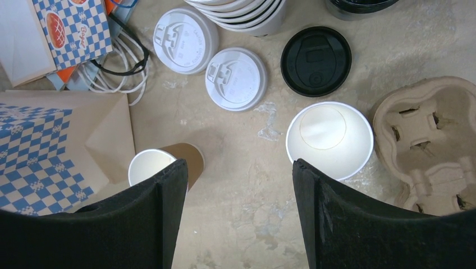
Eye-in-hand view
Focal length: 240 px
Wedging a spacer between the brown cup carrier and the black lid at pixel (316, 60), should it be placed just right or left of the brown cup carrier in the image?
left

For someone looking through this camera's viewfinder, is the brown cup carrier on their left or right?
right

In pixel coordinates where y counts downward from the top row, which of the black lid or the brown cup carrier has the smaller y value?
the black lid

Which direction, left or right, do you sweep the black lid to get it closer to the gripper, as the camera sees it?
left

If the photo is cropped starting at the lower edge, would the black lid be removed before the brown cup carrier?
no

